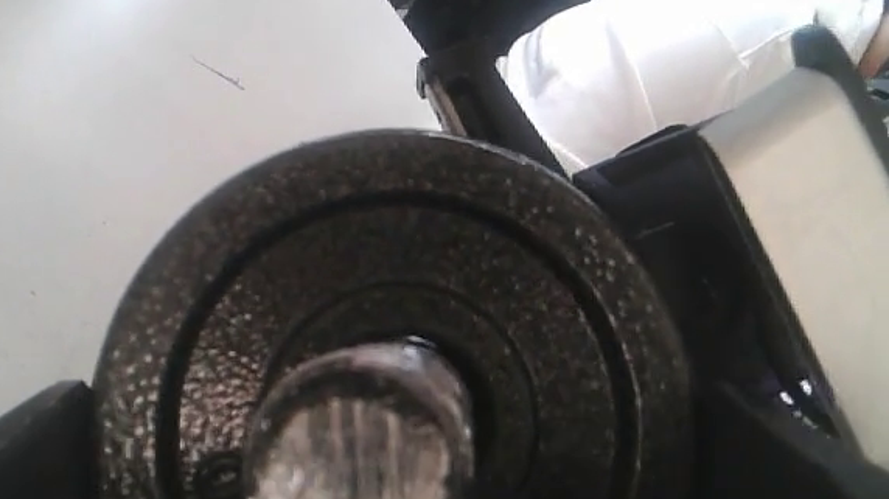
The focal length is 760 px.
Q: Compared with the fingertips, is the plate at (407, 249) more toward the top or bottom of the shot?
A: top
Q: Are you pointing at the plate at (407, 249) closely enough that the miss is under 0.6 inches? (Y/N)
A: N
